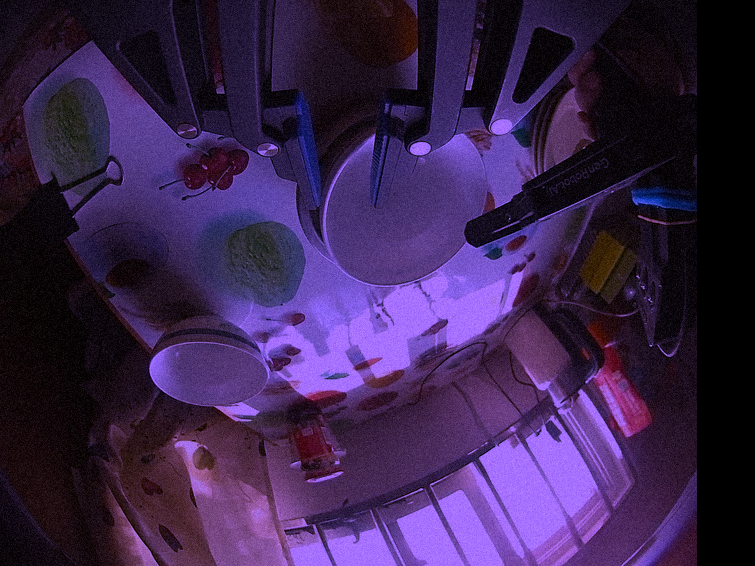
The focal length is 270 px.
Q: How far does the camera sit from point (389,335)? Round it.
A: 0.36 m
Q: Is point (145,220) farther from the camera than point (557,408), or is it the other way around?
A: point (557,408)
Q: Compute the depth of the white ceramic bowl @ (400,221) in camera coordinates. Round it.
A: 0.17 m
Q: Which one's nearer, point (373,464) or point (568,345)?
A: point (568,345)
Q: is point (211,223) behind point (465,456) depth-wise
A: no
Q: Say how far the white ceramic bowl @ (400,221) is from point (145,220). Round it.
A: 0.19 m
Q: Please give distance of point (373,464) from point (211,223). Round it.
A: 0.62 m
